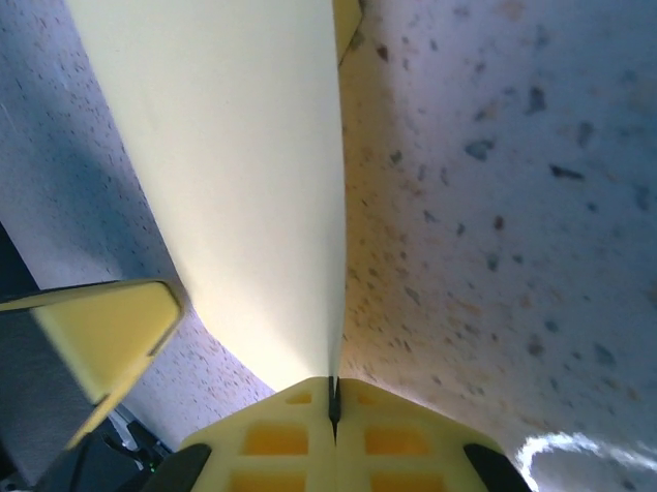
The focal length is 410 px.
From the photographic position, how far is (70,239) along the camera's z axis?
27.3 cm

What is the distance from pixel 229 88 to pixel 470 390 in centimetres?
8.0

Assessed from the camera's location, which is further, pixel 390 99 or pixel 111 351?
pixel 111 351

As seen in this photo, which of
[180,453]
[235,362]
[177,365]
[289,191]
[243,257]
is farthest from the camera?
[177,365]

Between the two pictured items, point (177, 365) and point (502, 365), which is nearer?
point (502, 365)

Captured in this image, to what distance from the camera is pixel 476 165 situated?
61 mm

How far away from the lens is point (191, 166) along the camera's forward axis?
109mm

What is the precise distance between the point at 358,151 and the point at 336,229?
16 mm

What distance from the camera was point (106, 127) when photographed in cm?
14.9

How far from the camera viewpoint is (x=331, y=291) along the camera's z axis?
0.291 feet

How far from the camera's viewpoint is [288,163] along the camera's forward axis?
0.271ft

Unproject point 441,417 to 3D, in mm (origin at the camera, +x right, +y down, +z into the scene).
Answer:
(20, 30, 70)

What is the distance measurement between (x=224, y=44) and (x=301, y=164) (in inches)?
1.15

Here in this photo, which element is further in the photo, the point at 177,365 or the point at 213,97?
the point at 177,365

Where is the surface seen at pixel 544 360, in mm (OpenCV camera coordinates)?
(36, 19, 67)

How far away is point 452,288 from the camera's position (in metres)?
0.07

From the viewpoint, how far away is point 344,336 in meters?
0.10

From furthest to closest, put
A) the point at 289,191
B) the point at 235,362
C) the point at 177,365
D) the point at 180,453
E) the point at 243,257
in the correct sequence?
the point at 177,365 > the point at 235,362 > the point at 243,257 > the point at 289,191 > the point at 180,453

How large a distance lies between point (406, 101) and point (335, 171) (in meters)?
0.02

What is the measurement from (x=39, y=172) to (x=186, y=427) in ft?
0.64

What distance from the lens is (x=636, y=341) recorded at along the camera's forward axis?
0.182ft

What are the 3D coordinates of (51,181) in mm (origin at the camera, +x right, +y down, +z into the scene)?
(-166, -39, 241)

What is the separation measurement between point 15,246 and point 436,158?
23.76 inches
